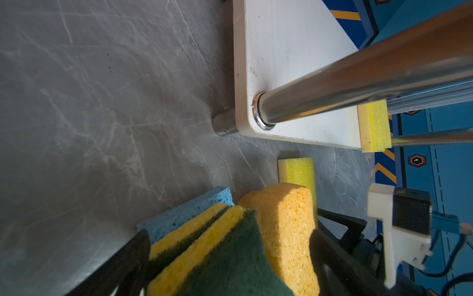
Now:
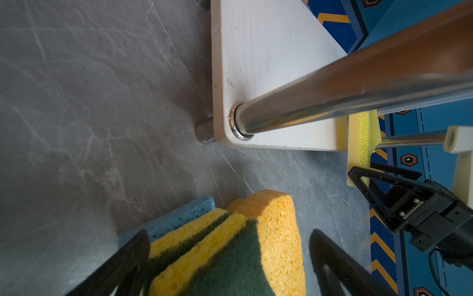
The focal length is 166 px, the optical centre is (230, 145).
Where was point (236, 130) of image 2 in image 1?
[258, 119]
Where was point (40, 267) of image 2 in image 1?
[66, 250]
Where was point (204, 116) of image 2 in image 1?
[220, 108]
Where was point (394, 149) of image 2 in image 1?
[401, 148]
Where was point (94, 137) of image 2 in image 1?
[117, 123]
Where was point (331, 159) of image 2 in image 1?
[340, 157]
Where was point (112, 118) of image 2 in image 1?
[134, 105]
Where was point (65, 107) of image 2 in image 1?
[90, 92]
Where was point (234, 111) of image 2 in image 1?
[257, 99]
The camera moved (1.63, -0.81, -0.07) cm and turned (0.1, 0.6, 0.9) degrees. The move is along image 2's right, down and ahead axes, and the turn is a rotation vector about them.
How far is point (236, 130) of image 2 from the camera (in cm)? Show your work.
Match in image 1: (258, 119)
Lens distortion: small
Without the rotation = (258, 119) rotated by (-0.1, -0.6, -0.9) degrees = (256, 119)
Disparity in x = 256 − 236 = 20 px
Pixels from centre = 256 − 230 = 26 px
Depth = (focal length × move right − pixels from centre × move ahead) ÷ disparity = (166 × 1.63 − 26 × (-0.07)) ÷ 20 = (270.58 − (-1.82)) ÷ 20 = 272.4 ÷ 20 = 13.6 cm
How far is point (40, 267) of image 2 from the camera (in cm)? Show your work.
Match in image 1: (66, 250)
Lens distortion: small, but non-square pixels can throw off triangulation
Depth by eye ≈ 10.5 cm
